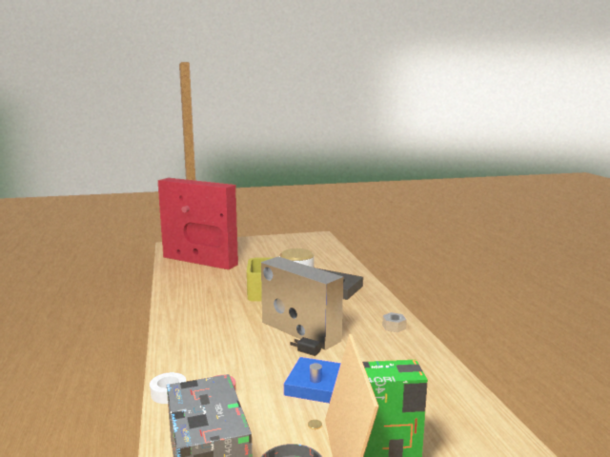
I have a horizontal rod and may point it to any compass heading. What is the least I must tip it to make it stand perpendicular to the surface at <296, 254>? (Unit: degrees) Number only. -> 88
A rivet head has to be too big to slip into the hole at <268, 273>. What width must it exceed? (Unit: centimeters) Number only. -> 2.5
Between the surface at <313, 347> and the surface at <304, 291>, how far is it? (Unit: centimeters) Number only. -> 9.4
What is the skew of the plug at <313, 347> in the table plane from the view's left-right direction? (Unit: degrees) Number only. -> 30
